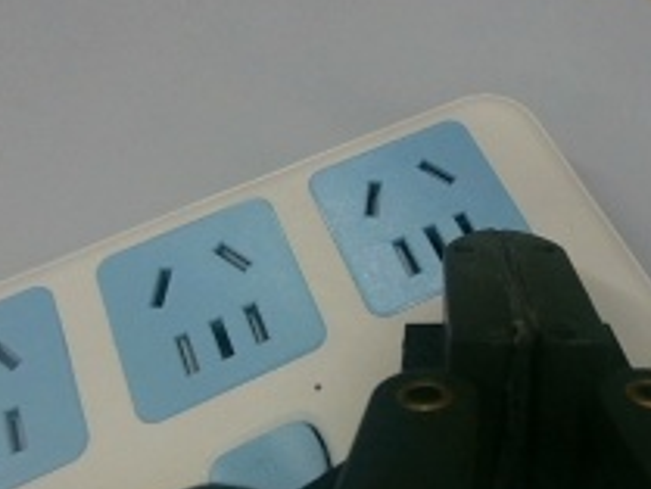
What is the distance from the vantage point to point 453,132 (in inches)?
5.31

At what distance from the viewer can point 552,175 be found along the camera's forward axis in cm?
12.7

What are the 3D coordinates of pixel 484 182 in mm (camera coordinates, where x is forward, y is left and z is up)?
(129, -31, 12)

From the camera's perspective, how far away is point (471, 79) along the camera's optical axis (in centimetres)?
18.0

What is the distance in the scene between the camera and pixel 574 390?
0.072 metres

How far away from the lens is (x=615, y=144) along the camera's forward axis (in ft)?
0.537

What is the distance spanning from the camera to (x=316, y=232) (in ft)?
0.422

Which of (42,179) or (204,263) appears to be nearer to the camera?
(204,263)

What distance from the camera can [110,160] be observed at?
183mm

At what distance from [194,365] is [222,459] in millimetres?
17

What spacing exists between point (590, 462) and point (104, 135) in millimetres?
153

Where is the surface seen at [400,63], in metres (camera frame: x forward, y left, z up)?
(0.186, -0.021, 0.050)

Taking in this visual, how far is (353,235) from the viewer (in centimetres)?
12.7

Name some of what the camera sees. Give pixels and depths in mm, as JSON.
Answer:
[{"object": "white power strip", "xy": [250, 328], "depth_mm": 122}]

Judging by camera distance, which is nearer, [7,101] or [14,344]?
[14,344]

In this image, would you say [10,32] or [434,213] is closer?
[434,213]

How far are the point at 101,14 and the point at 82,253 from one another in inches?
4.07
